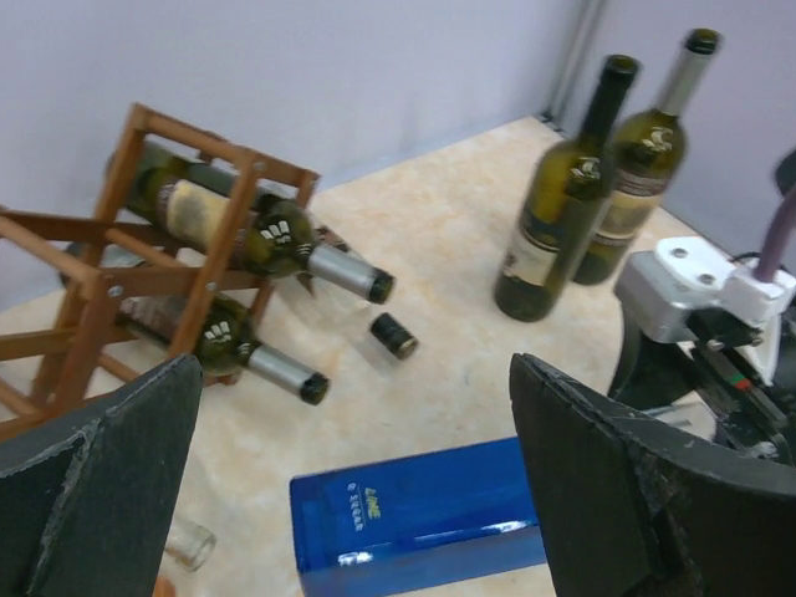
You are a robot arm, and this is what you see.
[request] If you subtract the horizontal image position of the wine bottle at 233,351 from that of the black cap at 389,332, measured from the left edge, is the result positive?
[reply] yes
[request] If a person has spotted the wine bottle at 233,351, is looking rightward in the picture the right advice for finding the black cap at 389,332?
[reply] yes
